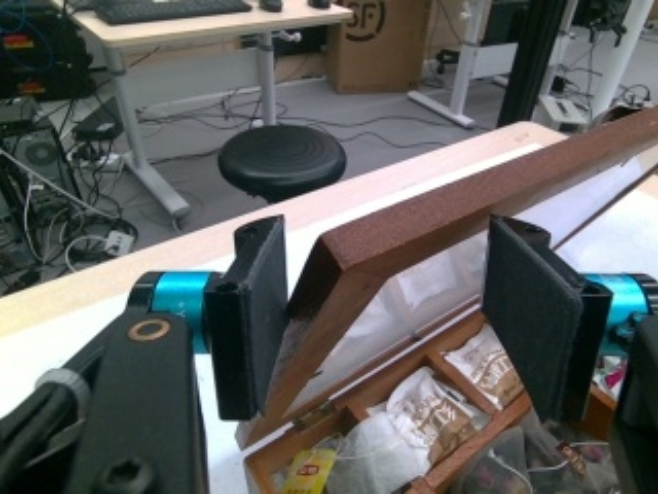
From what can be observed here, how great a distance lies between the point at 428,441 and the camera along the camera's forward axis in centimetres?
24.4

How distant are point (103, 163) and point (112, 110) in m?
0.585

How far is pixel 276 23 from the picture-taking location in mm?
1359

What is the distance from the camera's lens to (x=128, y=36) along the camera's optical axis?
1160 millimetres

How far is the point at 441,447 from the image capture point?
0.243 metres

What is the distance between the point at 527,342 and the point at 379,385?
19.3 centimetres

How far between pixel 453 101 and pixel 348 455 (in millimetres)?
2399

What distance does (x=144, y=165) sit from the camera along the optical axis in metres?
1.770

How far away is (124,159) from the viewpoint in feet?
6.099

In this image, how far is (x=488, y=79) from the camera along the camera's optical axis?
295.0cm

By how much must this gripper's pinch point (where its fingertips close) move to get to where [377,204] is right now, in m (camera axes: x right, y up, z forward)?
(0.042, 0.051, 0.410)

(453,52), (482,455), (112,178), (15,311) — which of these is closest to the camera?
(482,455)

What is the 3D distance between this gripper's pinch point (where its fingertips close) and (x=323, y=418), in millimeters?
165

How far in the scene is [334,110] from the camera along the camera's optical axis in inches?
97.52

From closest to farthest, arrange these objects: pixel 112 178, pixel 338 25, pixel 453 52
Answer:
1. pixel 112 178
2. pixel 338 25
3. pixel 453 52

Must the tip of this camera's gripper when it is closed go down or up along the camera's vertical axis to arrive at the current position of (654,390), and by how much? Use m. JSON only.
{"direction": "down", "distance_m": 0.018}

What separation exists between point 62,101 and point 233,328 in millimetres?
2899

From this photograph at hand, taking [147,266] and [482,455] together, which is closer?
[482,455]

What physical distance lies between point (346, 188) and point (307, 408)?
354 mm

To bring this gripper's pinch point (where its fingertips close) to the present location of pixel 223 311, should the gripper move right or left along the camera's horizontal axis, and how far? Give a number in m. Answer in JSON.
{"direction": "left", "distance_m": 0.033}

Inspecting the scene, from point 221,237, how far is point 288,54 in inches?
97.58

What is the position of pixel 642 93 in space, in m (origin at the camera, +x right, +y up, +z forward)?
(1.950, 0.953, 2.671)

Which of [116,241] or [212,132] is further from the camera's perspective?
[212,132]

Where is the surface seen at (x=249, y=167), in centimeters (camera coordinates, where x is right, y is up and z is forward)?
(-18.1, 18.2, 103.9)

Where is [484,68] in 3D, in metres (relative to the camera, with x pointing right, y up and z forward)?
(0.812, 0.928, 2.288)

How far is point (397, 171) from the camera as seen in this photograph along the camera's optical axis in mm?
593

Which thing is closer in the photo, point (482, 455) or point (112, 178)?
point (482, 455)
